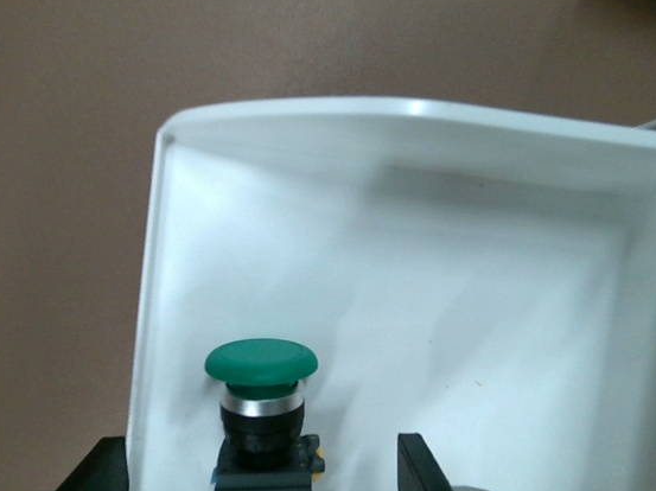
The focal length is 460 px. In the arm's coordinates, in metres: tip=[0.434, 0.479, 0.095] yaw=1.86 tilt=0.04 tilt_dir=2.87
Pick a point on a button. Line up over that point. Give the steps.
Button: pixel (262, 445)
Where the gripper would land: (263, 428)
Gap right in the picture ≈ 0.000 m
Gap up in the picture ≈ -0.006 m
Picture right, in the arm's axes = (cos(yaw), sin(yaw)) = (cos(1.86), sin(1.86)) = (-0.285, 0.958)
Picture up, in the arm's axes = (-sin(yaw), cos(yaw)) = (-0.958, -0.285)
Move = gap right × picture right + gap up × picture up = 0.000 × (-0.285, 0.958) + (-0.006) × (-0.958, -0.285) = (0.006, 0.002) m
Goal = tip + move = (0.434, 0.479) + (0.006, 0.002) = (0.440, 0.481) m
Distance to move = √(0.006² + 0.002²) = 0.006 m
Already lined up (within 0.02 m)? 0.006 < 0.02, so yes
